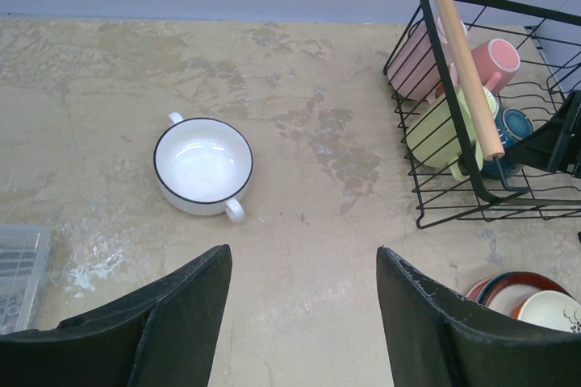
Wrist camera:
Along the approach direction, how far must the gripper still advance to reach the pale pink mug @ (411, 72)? 15.0 in
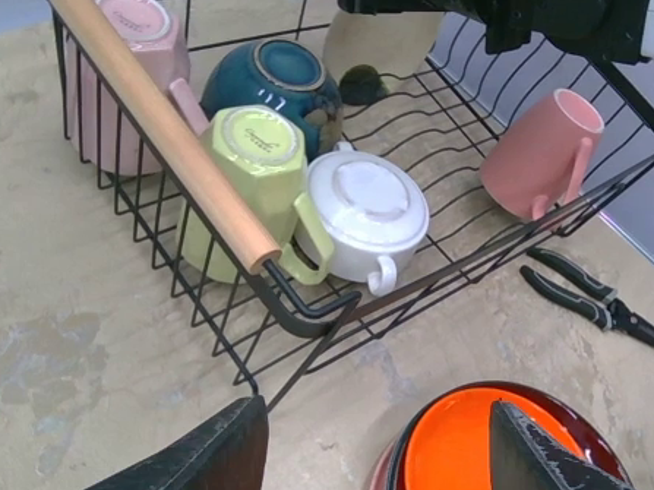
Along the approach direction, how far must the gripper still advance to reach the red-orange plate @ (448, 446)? 5.8 in
